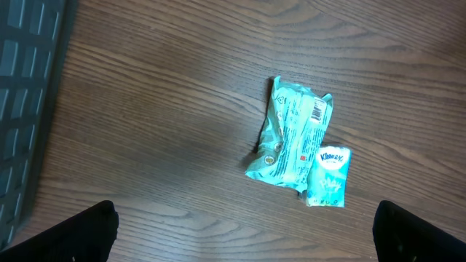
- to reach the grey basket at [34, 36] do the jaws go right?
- No
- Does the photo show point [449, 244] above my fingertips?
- No.
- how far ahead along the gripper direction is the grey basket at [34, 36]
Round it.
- That'd be 0.14 m.
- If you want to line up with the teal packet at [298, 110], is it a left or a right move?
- Right.
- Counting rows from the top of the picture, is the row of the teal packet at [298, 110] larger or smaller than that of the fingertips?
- The row number is smaller for the teal packet at [298, 110].
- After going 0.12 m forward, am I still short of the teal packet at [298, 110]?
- Yes
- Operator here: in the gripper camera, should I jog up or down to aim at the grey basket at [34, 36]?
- Up.
